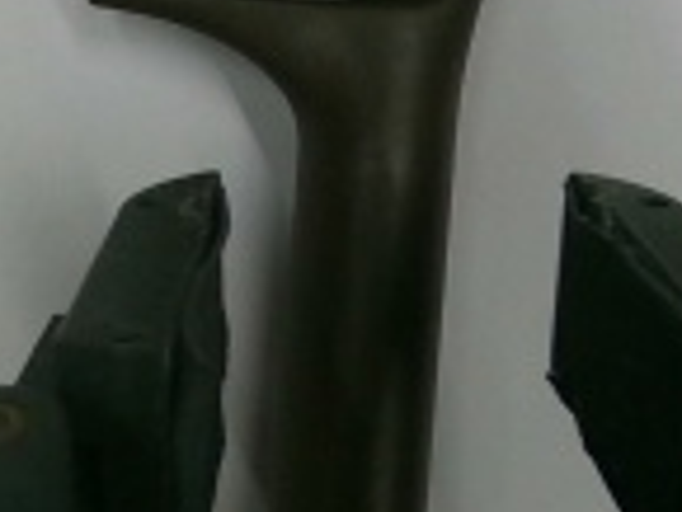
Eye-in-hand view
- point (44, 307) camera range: 0.124 m
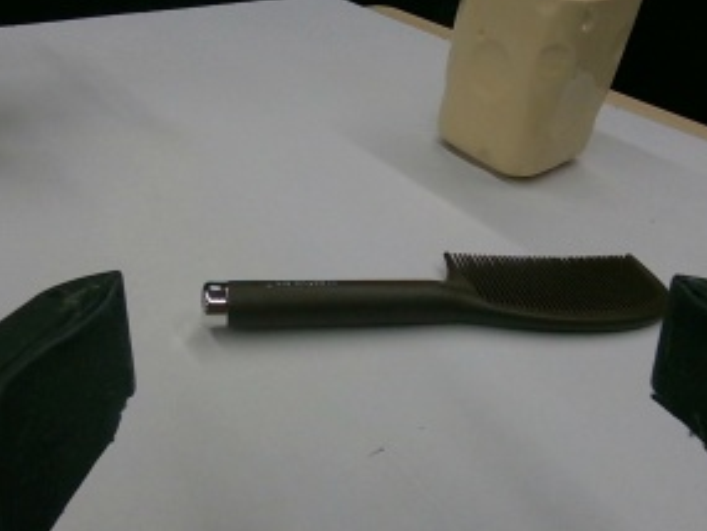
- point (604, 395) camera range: 0.215 m
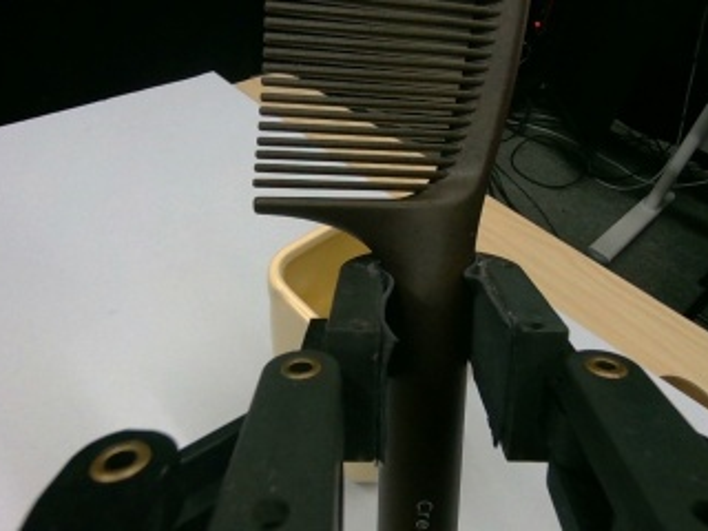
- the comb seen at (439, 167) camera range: 0.095 m
